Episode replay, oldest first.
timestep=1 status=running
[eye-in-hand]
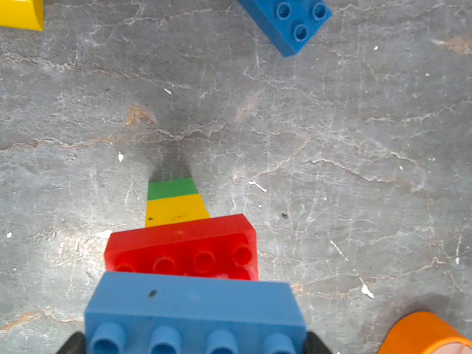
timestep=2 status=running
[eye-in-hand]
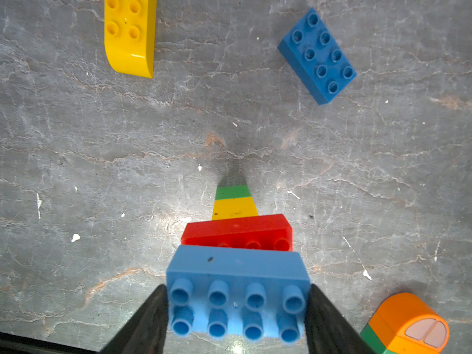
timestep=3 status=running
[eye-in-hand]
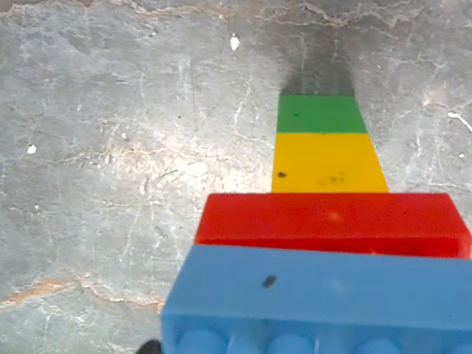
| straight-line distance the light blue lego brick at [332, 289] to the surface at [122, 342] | 0.18 m. |
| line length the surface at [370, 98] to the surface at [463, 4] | 0.05 m. |
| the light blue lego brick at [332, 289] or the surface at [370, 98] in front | The light blue lego brick at [332, 289]. |
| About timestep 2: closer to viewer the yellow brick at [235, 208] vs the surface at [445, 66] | The yellow brick at [235, 208]. |
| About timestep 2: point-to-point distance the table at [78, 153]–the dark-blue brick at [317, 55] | 0.23 m. |
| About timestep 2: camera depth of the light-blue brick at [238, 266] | 0.09 m. |
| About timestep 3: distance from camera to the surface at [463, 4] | 0.17 m. |
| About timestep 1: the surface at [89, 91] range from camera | 0.18 m. |
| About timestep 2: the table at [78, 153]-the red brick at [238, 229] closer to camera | The red brick. |
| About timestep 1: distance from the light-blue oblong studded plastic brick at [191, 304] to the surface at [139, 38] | 0.16 m. |
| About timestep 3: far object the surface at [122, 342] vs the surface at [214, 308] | The surface at [122, 342]. |
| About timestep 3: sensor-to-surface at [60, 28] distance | 0.19 m. |
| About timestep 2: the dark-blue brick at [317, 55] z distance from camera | 0.17 m. |
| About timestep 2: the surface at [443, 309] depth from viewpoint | 0.25 m. |
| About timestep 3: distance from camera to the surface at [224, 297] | 0.10 m. |
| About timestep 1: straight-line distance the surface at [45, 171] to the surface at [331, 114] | 0.21 m. |
